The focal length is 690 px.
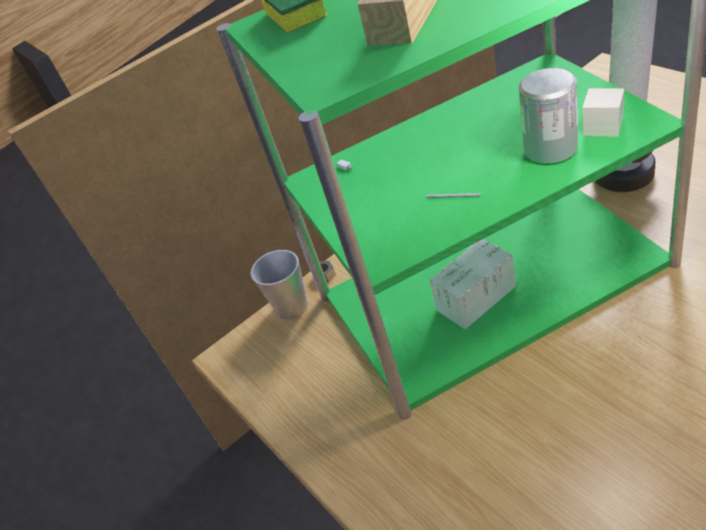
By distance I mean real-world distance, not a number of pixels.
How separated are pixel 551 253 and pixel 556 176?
0.283 metres

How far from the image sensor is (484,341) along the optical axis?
1095mm

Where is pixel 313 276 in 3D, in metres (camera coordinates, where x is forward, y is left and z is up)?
(1.226, 0.069, -0.020)

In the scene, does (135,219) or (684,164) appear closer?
(684,164)

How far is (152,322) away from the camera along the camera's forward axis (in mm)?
1597

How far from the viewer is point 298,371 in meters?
1.163

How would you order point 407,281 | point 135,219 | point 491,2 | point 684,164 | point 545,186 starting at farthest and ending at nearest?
1. point 135,219
2. point 407,281
3. point 684,164
4. point 545,186
5. point 491,2

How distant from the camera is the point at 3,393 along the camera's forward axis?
91.08 inches

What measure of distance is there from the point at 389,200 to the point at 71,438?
1.556 meters

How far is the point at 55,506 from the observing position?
6.339ft

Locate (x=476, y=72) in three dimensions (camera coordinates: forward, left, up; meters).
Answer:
(1.941, -0.345, 0.537)

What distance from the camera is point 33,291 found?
8.815 ft

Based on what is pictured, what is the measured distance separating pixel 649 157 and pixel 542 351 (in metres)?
0.472

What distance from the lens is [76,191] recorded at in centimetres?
135.2

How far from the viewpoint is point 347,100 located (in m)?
0.710

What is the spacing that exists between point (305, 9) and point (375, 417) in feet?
1.942

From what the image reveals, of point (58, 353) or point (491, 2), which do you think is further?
point (58, 353)
